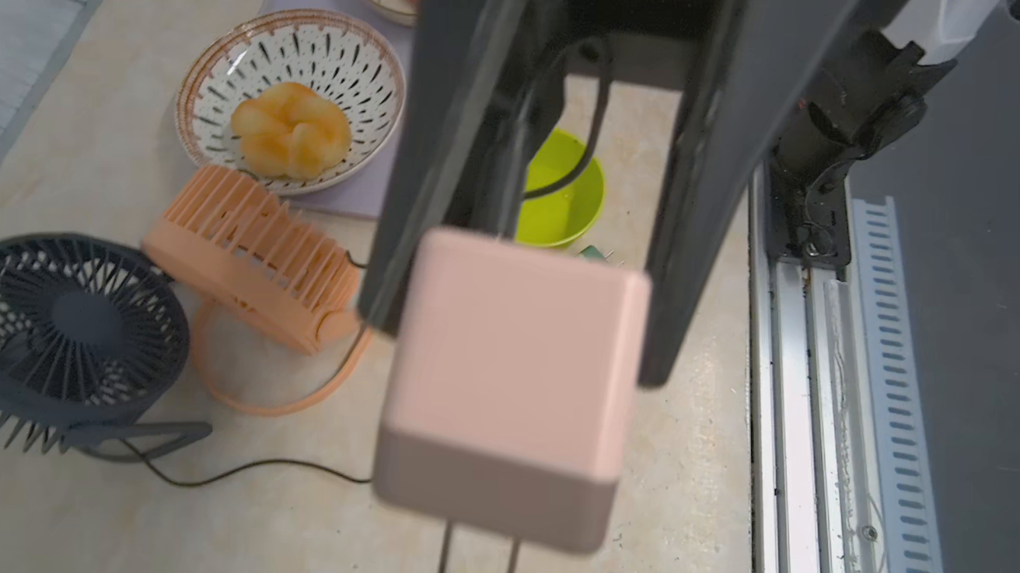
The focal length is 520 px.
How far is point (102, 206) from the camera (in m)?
0.47
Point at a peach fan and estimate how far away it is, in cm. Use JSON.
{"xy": [253, 251], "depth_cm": 30.9}
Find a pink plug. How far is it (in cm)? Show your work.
Position in the image: (514, 373)
Edge pixels: (384, 400), (623, 448)
Size in the image = sqrt((623 - 384)^2 + (448 - 400)^2) = 244 px
Real size: about 3.5 cm
Depth = focal length * real size / size in the image = 520 * 3.5 / 244 = 7.5 cm
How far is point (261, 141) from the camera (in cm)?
44.0
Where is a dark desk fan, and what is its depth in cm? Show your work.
Position in the image: (57, 334)
Edge pixels: (62, 450), (88, 235)
Size in the image = sqrt((88 - 62)^2 + (450 - 235)^2) = 217 px
Real size: about 13.4 cm
Depth = focal length * real size / size in the image = 520 * 13.4 / 217 = 32.1 cm
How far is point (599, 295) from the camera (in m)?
0.08
